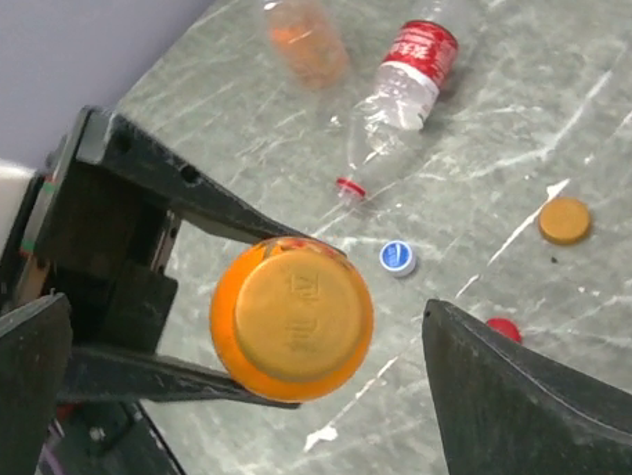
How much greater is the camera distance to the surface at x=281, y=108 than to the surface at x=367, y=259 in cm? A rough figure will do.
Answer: Roughly 10 cm
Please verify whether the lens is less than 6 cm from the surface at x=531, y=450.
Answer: No
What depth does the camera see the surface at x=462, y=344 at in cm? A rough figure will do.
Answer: Roughly 12 cm
